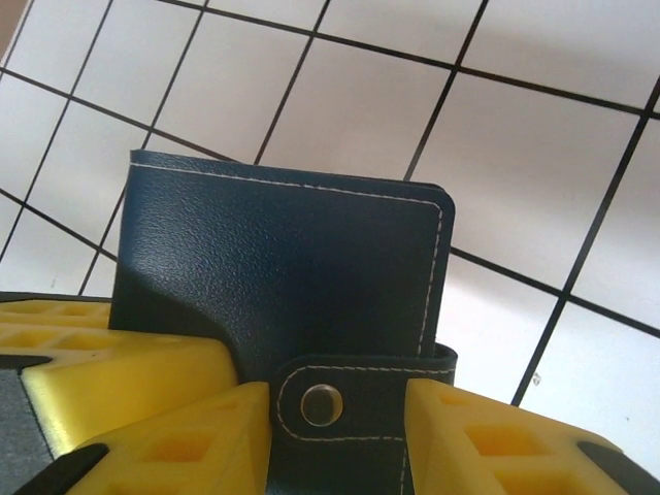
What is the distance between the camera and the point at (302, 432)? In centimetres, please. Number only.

8.9

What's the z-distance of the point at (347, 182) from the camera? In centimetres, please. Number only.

9.0

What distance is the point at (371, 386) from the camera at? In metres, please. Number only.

0.089

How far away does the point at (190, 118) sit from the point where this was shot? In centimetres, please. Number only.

29.8

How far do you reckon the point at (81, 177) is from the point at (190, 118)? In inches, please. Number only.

4.3

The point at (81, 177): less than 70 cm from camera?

yep

